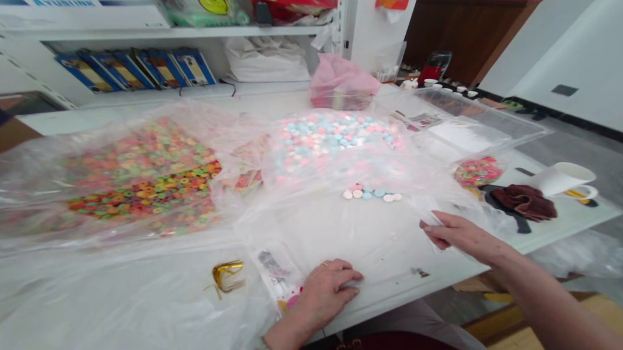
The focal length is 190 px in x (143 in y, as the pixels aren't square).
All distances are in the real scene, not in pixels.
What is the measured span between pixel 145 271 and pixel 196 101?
0.451 m

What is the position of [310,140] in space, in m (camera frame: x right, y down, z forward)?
(0.000, -0.128, 0.542)

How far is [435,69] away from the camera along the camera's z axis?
1.161 metres

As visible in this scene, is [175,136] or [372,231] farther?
[175,136]

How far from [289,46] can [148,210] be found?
3.563 feet

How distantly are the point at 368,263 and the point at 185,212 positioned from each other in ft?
1.364

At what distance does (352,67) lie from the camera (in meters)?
0.819

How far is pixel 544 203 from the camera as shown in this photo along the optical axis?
386mm

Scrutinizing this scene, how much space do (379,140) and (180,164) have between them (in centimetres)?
53.3

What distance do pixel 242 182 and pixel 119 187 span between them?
0.250 metres

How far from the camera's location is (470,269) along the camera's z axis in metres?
0.346

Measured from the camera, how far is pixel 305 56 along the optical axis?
3.417 ft

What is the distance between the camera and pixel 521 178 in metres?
0.500

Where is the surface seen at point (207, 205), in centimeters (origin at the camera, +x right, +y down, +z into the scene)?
(-23.7, 9.5, 47.9)

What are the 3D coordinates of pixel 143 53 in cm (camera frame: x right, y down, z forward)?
(-71.7, -70.0, 90.8)

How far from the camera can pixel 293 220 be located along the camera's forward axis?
1.448 feet

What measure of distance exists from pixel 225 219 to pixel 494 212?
0.552 meters

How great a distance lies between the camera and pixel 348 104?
2.562 ft

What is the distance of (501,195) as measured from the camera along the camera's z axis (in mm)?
435
